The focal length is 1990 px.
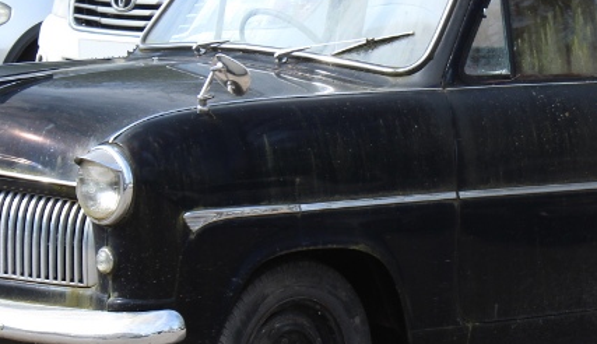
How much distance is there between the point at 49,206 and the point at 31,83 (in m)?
0.61

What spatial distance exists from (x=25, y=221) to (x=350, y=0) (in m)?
1.41

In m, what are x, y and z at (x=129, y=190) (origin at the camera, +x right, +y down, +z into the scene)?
(-0.48, 0.05, 5.66)

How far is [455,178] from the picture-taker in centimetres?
625

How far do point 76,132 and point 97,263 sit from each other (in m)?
0.42

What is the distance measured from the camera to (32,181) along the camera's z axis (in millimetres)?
5961

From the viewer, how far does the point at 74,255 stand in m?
5.86

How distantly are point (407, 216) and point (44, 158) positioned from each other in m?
1.12

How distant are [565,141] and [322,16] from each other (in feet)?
3.05

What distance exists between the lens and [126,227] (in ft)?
18.7

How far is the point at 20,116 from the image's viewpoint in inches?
241

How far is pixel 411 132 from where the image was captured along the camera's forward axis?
6.18 meters

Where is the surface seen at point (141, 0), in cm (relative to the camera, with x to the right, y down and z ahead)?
(-92, -101, 1186)

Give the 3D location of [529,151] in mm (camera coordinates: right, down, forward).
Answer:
(745, -65, 6408)

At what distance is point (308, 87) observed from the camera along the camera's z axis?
6.26 metres

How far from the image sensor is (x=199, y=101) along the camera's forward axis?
5895 mm

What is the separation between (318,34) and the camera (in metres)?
6.66

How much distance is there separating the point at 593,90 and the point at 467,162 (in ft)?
2.09
